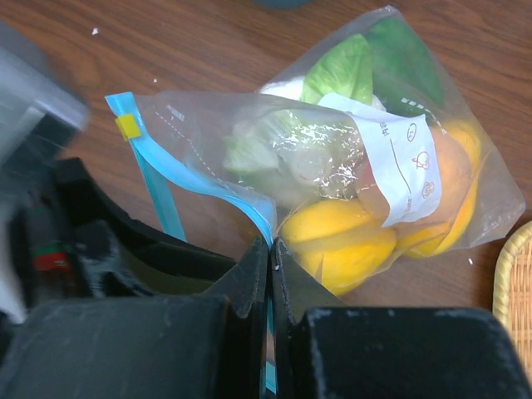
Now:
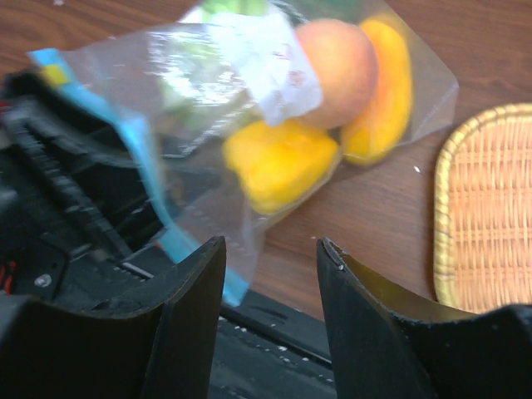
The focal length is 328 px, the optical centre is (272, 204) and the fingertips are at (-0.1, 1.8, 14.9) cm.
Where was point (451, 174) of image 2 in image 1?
[511, 274]
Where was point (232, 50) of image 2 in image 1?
[375, 147]
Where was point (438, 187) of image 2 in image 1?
[498, 287]
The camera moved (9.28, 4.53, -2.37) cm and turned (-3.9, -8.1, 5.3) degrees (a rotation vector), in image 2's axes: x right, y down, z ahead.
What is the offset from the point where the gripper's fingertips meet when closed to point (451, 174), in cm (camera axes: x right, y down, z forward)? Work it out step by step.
Match in image 1: (511, 274)
Lens distortion: small
Corrected for the turn = (511, 274) rotated by (3.9, 8.1, -5.3) degrees = (593, 231)
Disparity in x = 593 - 451 = 142 px
Pixels from centre = 593 - 272 = 321 px
Depth = (focal length · move right - pixels from centre · move ahead) / disparity = (328 · 9.28 - 321 · (-2.37)) / 142 = (3043.84 - (-760.77)) / 142 = 3804.61 / 142 = 26.8 cm
Right of the camera ≈ 14.8 cm
Down from the camera ≈ -2.5 cm
Offset = (right, down, depth) - fingertips = (14.8, -2.5, 26.8) - (-0.1, 1.8, 14.9) = (14.9, -4.3, 11.9) cm
Would closing now pinch that exact spot? no
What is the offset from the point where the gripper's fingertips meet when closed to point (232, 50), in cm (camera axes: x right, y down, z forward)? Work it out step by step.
Match in image 1: (375, 147)
Lens distortion: small
Corrected for the turn = (375, 147) rotated by (3.9, 8.1, -5.3) degrees = (423, 107)
Disparity in x = 423 - 232 = 191 px
Pixels from centre = 423 - 272 = 151 px
Depth = (focal length · move right - pixels from centre · move ahead) / disparity = (328 · 9.28 - 151 · (-2.37)) / 191 = (3043.84 - (-357.87)) / 191 = 3401.71 / 191 = 17.8 cm
Right of the camera = (x - centre x) · depth / focal length = (232 - 272) · 17.8 / 328 = -2.2 cm
Down from the camera = (y - centre y) · depth / focal length = (50 - 204) · 17.8 / 328 = -8.4 cm
Offset = (right, down, depth) - fingertips = (-2.2, -8.4, 17.8) - (-0.1, 1.8, 14.9) = (-2.1, -10.2, 2.9) cm
Would closing now pinch that exact spot? no
